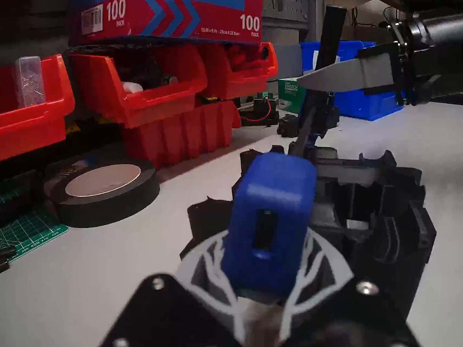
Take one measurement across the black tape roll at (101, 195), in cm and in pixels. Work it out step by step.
True size ~ 10.0 cm
Edge pixels: (55, 207), (157, 178)
Apparent size = sqrt((157 - 55)**2 + (207 - 178)**2) = 106 px
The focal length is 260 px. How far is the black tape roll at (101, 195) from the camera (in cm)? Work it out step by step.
Distance = focal length * true size / apparent size = 260 * 10.0 / 106 = 24.5 cm
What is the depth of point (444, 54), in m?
0.194
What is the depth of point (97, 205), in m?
0.225
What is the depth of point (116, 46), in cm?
27.2
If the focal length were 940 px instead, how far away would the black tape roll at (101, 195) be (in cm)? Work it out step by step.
Distance = focal length * true size / apparent size = 940 * 10.0 / 106 = 88.7 cm
